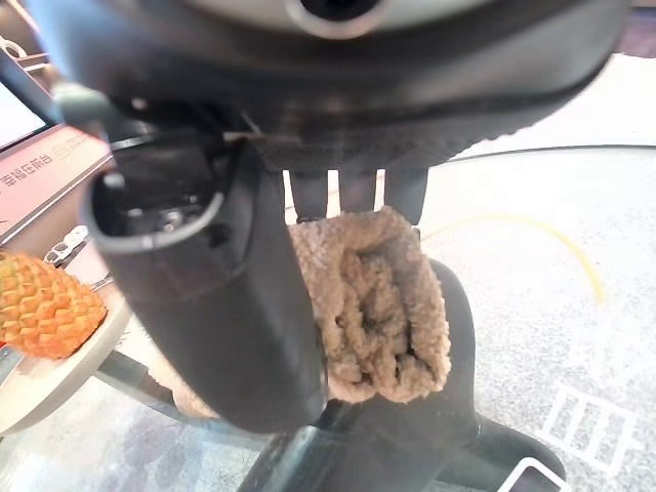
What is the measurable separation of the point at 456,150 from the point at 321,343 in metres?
0.055

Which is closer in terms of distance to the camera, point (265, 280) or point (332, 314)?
point (265, 280)

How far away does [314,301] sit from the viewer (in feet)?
0.264

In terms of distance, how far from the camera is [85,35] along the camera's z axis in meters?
0.040

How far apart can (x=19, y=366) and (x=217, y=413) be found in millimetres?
463

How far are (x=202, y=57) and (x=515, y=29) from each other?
0.041m

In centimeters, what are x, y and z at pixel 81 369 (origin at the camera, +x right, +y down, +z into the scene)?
(-23.0, 10.7, 29.0)

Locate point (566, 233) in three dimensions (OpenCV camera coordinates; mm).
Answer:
(127, -12, 164)

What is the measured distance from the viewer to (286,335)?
2.70 inches

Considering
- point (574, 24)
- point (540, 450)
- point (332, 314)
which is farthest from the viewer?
point (540, 450)

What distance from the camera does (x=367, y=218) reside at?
0.091 meters

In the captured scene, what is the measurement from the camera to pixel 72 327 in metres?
0.347

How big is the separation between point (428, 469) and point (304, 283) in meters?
0.107

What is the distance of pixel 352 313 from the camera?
85 millimetres

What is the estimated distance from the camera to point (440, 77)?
0.144 feet

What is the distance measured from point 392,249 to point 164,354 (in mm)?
63

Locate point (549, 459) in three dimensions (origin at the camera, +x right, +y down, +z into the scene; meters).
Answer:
(0.076, 0.070, 0.105)

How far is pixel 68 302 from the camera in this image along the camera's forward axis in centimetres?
35.3

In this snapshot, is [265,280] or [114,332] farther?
[114,332]

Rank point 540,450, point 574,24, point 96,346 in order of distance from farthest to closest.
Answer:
point 96,346 → point 540,450 → point 574,24

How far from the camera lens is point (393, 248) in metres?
0.089

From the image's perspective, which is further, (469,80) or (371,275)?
(371,275)

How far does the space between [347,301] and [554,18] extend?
0.220 feet
